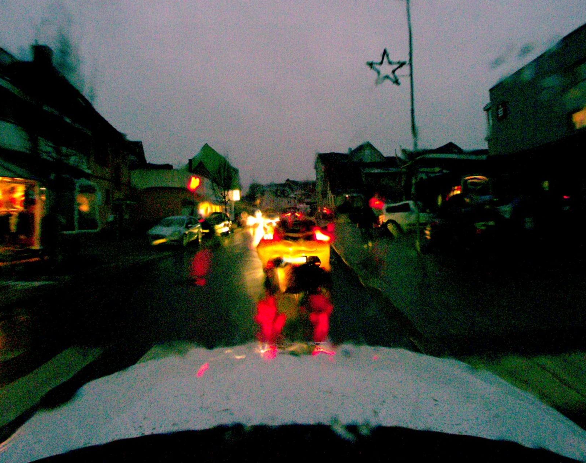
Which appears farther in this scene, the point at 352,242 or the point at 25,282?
the point at 352,242

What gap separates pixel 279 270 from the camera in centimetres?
774

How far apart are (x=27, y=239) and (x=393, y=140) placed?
13640 millimetres

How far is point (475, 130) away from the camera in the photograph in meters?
10.6

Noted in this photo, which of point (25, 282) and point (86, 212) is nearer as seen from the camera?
point (25, 282)

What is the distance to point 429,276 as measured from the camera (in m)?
7.60

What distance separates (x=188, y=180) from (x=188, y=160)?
22916 mm

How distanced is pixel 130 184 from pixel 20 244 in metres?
14.6

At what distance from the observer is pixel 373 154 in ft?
212

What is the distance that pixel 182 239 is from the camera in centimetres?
1648

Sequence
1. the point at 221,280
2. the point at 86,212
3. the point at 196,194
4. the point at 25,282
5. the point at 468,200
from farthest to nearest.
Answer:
1. the point at 196,194
2. the point at 86,212
3. the point at 468,200
4. the point at 25,282
5. the point at 221,280

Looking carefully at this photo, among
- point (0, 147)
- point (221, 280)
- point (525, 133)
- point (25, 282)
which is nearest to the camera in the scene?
point (221, 280)

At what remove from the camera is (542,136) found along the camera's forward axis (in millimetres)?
24220

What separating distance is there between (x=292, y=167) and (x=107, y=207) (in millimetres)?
19122

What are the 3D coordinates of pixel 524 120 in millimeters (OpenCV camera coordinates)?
(17421, -8261, 26206)

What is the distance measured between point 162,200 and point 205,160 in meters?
35.6

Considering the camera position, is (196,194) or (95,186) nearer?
(95,186)

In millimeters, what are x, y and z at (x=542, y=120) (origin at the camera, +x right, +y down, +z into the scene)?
(17321, -7642, 24240)

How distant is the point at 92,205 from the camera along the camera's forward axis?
18296mm

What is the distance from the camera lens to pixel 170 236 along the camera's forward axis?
16.0 m

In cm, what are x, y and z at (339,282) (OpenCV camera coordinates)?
(97, 105, 748)

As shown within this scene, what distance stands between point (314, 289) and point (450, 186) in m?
6.38

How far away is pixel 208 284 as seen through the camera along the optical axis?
730cm
